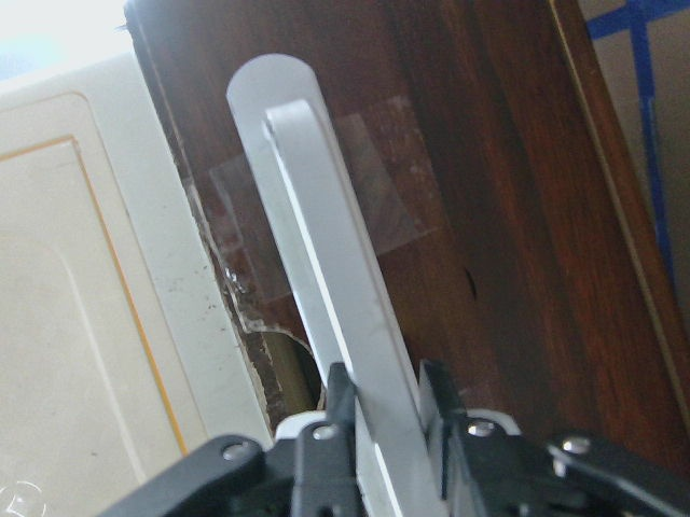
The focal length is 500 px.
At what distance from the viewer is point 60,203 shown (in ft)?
0.744

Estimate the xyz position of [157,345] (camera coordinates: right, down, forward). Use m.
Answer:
(-0.089, 0.040, 0.229)

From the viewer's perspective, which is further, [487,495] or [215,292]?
[215,292]

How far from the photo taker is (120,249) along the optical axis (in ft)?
0.749

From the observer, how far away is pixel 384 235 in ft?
0.764

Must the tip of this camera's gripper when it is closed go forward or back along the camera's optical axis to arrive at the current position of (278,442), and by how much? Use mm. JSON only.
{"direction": "back", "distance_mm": 45}

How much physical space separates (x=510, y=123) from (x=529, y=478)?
0.188 metres

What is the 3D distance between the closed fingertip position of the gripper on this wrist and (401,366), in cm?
1.3

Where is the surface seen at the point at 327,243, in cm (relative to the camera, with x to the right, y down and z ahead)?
(-0.8, -0.4, 14.6)

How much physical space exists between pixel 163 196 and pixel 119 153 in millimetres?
28

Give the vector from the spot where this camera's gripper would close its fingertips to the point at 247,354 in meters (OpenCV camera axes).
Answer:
(-0.059, 0.005, 0.067)

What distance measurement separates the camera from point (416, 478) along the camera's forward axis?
0.147 metres

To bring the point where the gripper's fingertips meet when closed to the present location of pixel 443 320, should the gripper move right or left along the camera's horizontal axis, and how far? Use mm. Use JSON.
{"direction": "right", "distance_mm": 30}

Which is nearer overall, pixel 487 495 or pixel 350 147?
pixel 487 495

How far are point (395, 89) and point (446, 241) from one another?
0.245 feet

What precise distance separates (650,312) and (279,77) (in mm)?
205

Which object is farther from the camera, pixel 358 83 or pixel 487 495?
pixel 358 83

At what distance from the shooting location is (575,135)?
0.791 ft

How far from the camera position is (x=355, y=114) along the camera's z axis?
232 millimetres

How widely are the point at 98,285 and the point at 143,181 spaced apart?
5.2cm

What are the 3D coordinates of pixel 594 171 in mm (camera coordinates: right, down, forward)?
(115, -41, 242)

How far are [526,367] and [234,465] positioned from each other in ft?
0.578

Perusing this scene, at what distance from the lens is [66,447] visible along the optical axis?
228mm

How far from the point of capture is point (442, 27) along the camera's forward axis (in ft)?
0.773

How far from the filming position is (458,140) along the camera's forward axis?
237 millimetres
